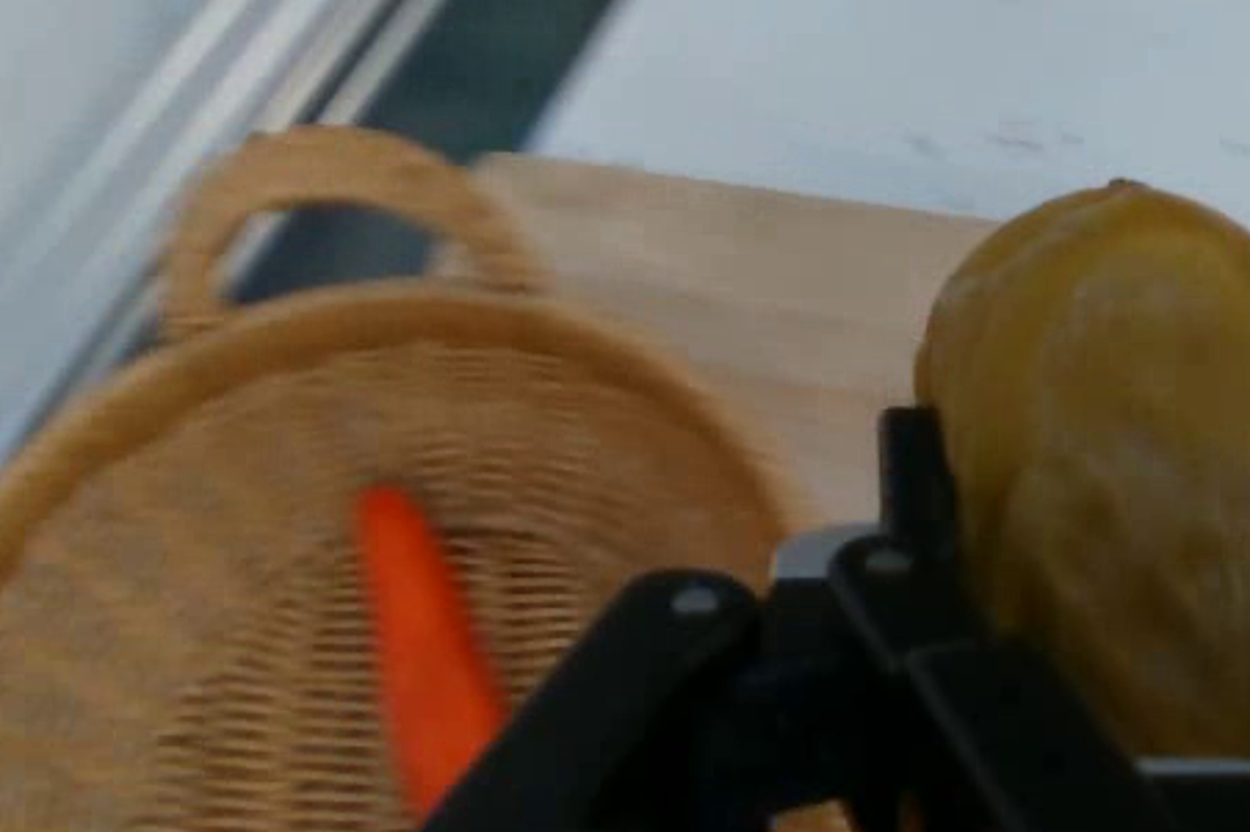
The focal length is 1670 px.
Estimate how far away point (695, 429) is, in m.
0.47
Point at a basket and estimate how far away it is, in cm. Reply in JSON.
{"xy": [241, 515], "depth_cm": 49.9}
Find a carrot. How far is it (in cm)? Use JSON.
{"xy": [421, 642], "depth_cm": 46.8}
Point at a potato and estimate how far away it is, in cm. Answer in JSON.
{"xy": [1140, 460], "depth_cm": 15.4}
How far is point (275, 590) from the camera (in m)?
0.50
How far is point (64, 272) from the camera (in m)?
0.55
